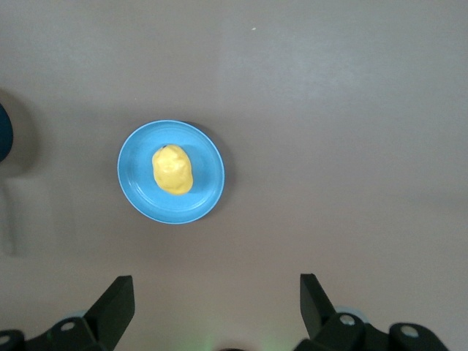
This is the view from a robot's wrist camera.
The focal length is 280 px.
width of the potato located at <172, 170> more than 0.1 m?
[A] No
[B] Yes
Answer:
[A]
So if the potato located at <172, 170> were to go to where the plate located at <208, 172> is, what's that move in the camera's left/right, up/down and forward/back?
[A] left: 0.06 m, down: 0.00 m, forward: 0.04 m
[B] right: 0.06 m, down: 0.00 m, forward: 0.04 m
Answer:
[B]
